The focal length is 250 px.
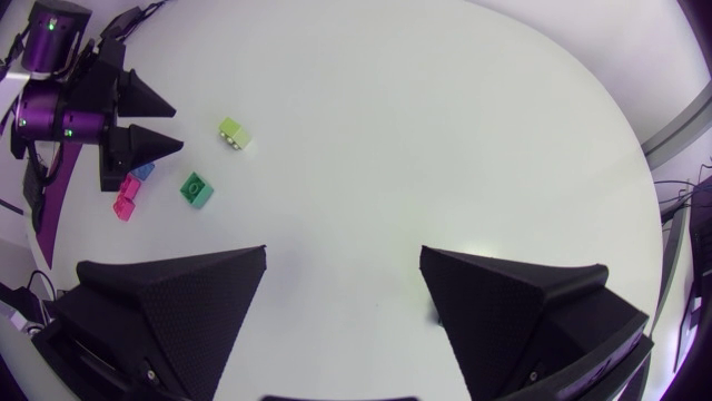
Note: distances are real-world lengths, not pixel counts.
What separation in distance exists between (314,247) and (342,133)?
138 mm

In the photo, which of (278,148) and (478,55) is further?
(478,55)

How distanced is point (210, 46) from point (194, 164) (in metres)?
0.267

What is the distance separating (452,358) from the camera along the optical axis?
0.683 ft

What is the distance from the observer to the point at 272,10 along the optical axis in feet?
1.347

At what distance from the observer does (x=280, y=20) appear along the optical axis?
1.288 feet

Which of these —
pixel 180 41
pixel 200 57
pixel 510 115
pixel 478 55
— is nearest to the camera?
pixel 510 115

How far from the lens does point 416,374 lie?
20.6 cm

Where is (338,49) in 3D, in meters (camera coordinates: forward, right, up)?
(0.351, -0.012, 0.213)

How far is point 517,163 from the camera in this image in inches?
10.79

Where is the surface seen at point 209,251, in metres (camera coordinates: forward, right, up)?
(0.262, -0.162, -0.075)

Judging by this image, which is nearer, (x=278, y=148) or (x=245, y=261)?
(x=245, y=261)

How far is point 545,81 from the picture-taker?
12.59 inches

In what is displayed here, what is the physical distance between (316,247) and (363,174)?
9.5cm

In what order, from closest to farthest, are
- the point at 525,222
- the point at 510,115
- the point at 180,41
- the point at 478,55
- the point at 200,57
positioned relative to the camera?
the point at 525,222 < the point at 510,115 < the point at 478,55 < the point at 200,57 < the point at 180,41

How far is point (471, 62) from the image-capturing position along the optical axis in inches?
13.07

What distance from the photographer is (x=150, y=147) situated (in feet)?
0.582

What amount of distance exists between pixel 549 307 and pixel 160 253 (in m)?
0.374

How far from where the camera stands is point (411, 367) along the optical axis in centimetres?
20.9

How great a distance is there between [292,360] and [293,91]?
13.08 inches

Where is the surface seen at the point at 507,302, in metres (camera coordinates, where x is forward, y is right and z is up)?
(0.054, 0.044, -0.032)

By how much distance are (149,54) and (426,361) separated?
80.4 centimetres
